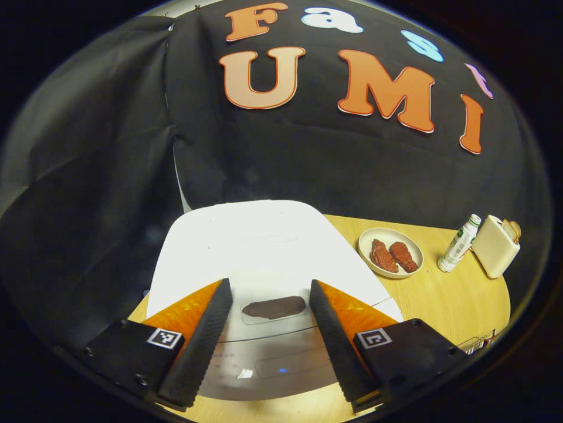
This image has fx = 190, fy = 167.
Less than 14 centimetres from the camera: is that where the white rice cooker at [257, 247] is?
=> nope
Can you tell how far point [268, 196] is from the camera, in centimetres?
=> 73.8
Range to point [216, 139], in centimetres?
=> 66.1
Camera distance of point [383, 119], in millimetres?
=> 462
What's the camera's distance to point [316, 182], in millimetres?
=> 652
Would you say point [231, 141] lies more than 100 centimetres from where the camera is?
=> nope
